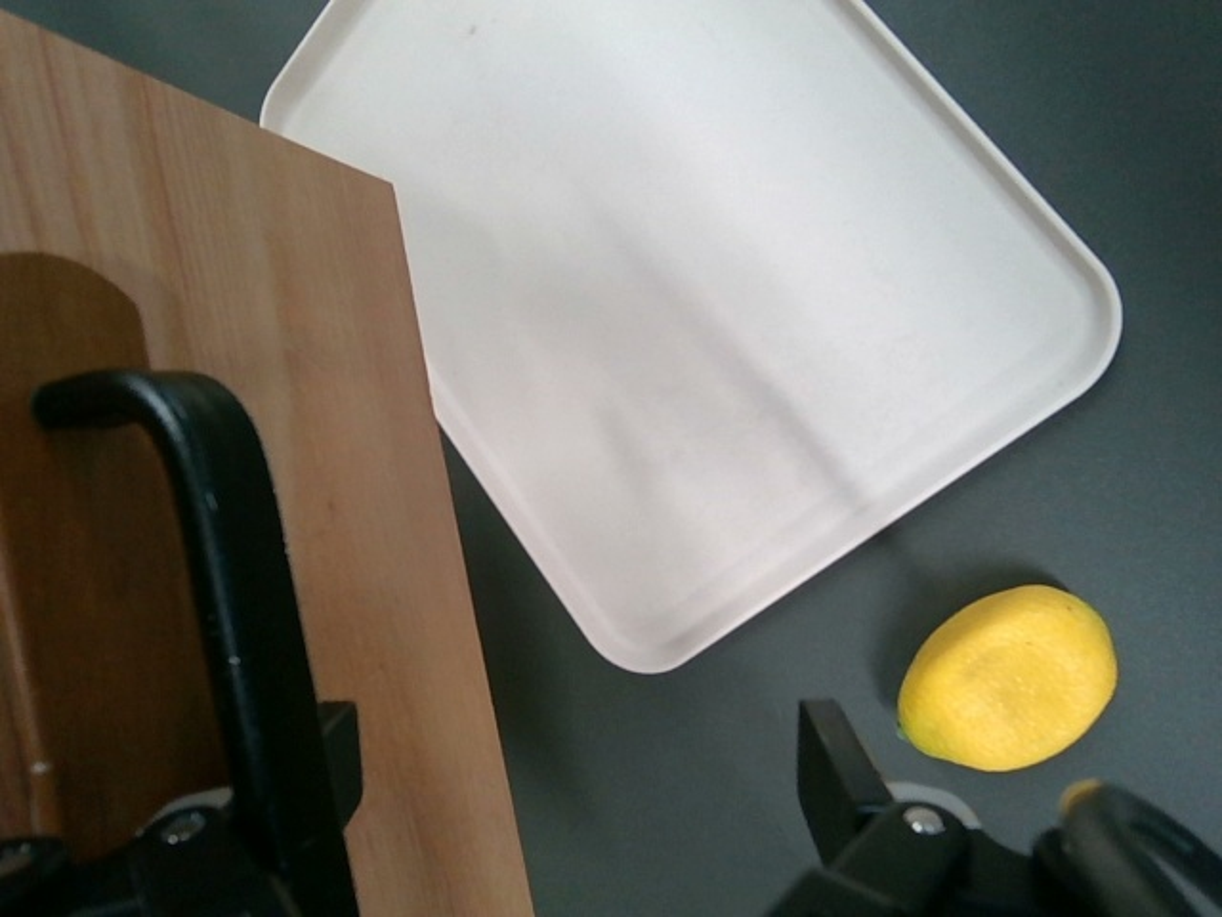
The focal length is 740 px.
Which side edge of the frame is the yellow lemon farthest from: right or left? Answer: left
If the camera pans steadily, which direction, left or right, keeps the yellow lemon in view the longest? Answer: right
